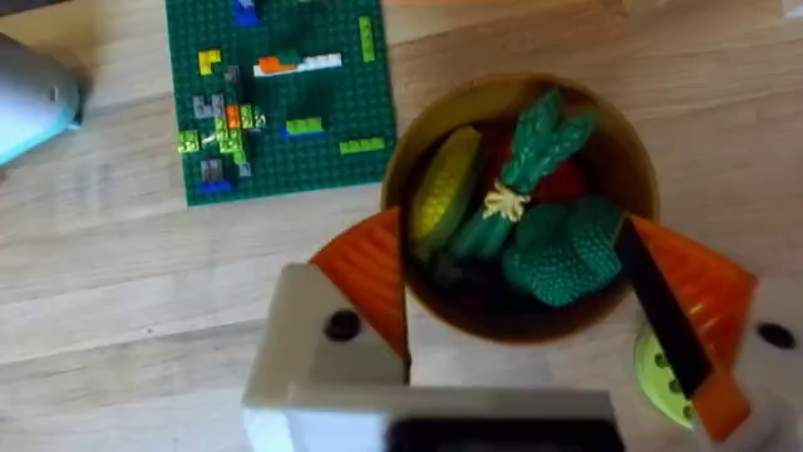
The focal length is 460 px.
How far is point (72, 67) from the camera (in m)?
0.377
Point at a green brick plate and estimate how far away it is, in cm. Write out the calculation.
Location: (282, 94)
Endpoints: (174, 104), (390, 83)
Size in the image = sqrt((390 - 174)^2 + (104 - 83)^2) = 217 px
True size: about 17.2 cm
Depth = focal length * true size / size in the image = 460 * 17.2 / 217 = 36.5 cm
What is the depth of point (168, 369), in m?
0.350
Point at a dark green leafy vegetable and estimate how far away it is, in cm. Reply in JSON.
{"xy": [542, 136], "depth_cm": 23.7}
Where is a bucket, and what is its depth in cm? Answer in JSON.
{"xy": [627, 151], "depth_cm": 24.3}
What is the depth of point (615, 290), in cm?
23.1
